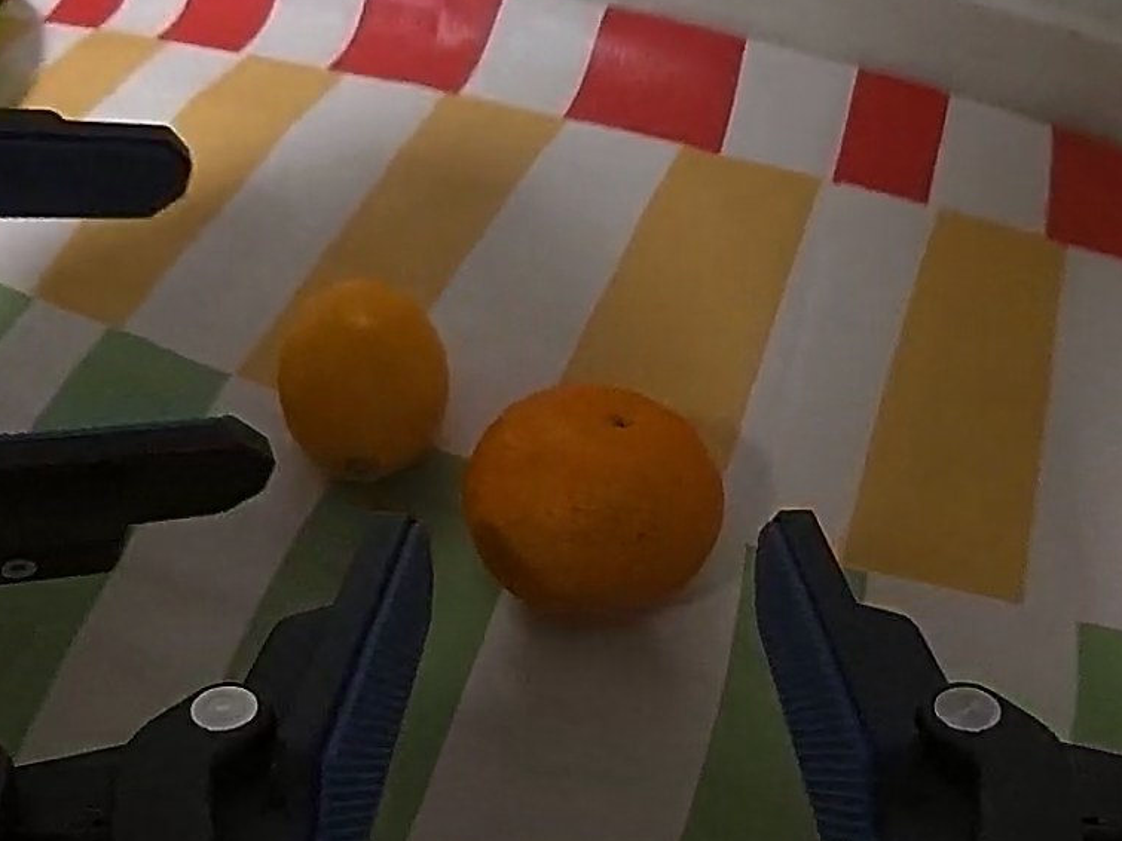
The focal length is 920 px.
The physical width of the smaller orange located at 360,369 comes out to 3.2 centimeters.
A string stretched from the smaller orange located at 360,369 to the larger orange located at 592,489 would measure 5.1 centimeters.
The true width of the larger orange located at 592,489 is 3.9 centimeters.
